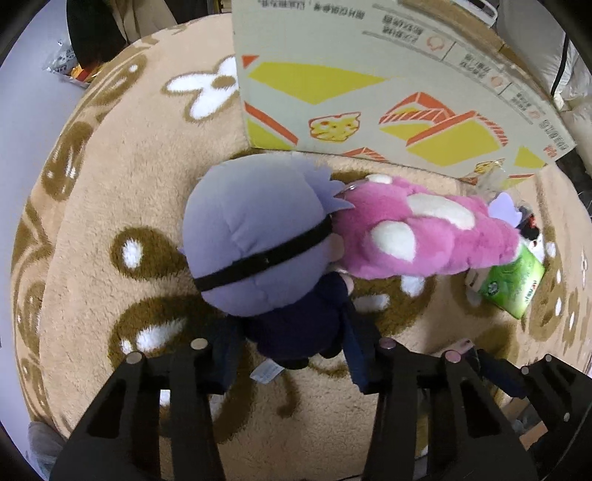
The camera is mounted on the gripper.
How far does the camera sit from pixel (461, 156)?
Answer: 0.118 metres.
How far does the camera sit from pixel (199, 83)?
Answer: 0.153 metres.
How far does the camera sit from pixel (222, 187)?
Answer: 0.079 metres.
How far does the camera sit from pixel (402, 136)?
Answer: 0.114 metres.
